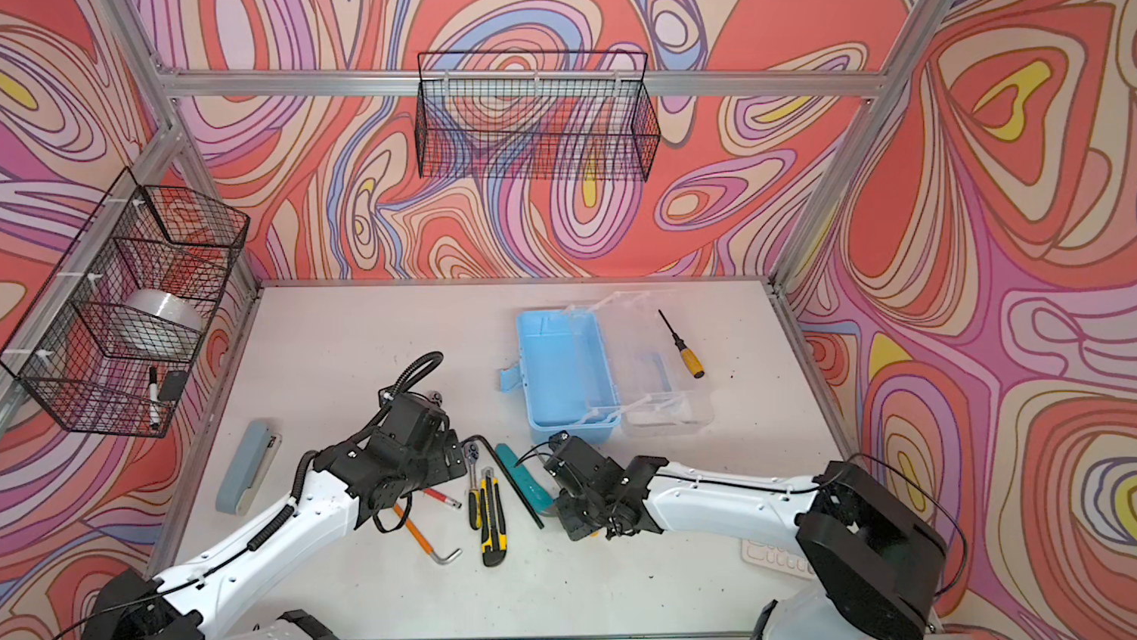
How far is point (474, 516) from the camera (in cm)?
88.3
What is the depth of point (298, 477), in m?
0.542
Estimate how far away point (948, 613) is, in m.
0.829
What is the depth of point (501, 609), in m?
0.810
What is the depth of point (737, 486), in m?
0.548
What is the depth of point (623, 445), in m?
0.989
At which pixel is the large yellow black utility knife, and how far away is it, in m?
(494, 544), 0.854 m
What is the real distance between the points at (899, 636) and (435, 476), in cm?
50.8
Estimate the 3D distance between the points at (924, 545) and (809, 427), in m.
0.582
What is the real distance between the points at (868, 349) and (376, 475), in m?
0.903
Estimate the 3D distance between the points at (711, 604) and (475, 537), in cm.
36.9
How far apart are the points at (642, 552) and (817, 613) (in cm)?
34.2
